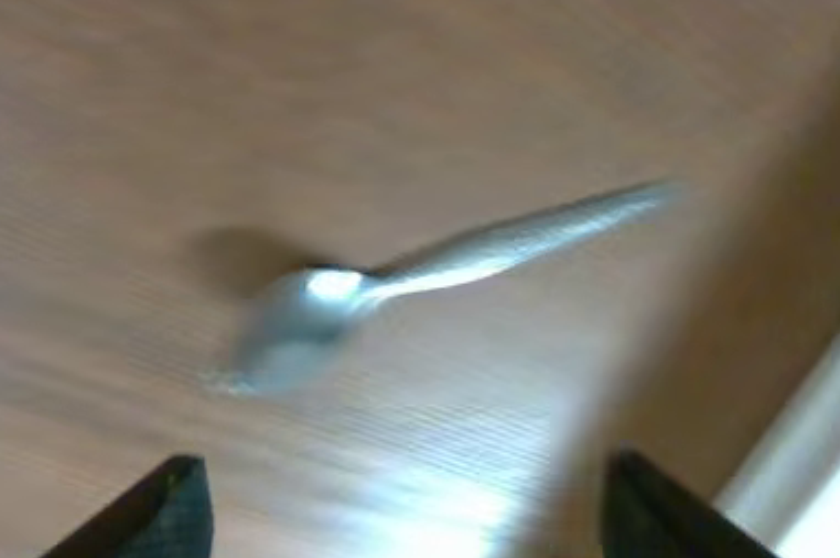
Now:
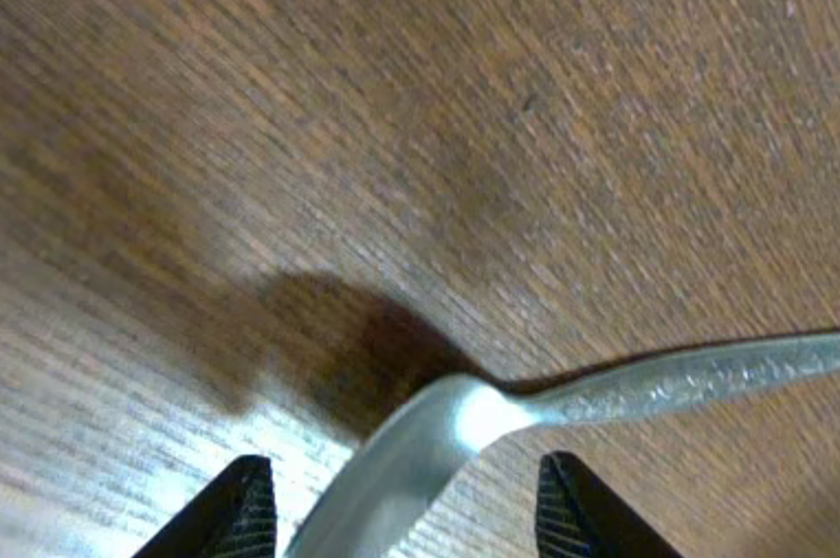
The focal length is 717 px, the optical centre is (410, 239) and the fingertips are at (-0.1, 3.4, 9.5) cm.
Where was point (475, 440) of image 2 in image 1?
[351, 308]
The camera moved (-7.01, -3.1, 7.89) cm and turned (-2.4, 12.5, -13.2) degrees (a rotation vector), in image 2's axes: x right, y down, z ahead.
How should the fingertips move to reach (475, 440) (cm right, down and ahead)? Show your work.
In image 1: (351, 308)
Lens distortion: small
With the camera's turn undone = (351, 308) rotated by (2.4, -12.5, 13.2) degrees = (178, 246)
Disparity in x = 178 - 475 = -297 px
Pixels from centre = 178 - 410 = -232 px
Depth = (focal length · move right - pixels from centre · move ahead) / disparity = (717 · (-7.01) - (-232) · 7.89) / (-297) = (-5026.17 - (-1830.48)) / (-297) = -3195.69 / (-297) = 10.8 cm
Right of the camera = (x - centre x) · depth / focal length = (475 - 410) · 10.8 / 717 = 1.0 cm
Down from the camera = (y - centre y) · depth / focal length = (440 - 239) · 10.8 / 717 = 3.0 cm
Offset = (right, down, depth) - fingertips = (1.0, 3.0, 10.8) - (-0.1, 3.4, 9.5) = (1.1, -0.4, 1.3) cm
Between the fingers? maybe
